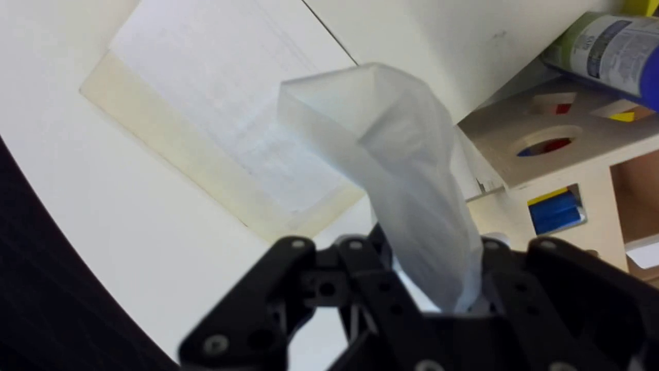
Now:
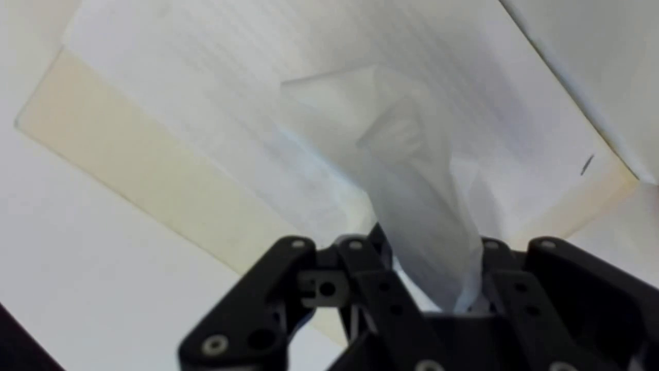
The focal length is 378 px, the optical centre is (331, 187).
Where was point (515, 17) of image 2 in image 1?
[342, 44]
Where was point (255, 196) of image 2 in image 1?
[206, 139]
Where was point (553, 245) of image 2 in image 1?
on the gripper
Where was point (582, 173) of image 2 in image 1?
hidden
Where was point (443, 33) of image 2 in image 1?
[305, 50]
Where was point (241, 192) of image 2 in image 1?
[198, 136]
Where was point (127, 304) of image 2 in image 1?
[127, 208]
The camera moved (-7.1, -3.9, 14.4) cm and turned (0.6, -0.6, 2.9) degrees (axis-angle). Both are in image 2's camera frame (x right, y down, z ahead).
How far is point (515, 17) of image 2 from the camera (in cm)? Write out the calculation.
Match in image 1: (342, 44)
Lens distortion: small
Without the rotation = (342, 44) rotated by (-0.6, 0.6, -2.9) degrees = (339, 48)
Shift in x = 339 - 515 = -176 px
Pixels from centre = 339 - 331 = 8 px
Depth = (focal length * move right - pixels from centre * move ahead) / shift = (378 * (-7.1) - 8 * 14.4) / (-176) = (-2683.8 - 115.2) / (-176) = -2799 / (-176) = 15.9 cm
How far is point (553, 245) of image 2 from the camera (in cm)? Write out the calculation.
Match in image 1: it moves with the camera, so can't triangulate
Estimated depth ~ 12.4 cm
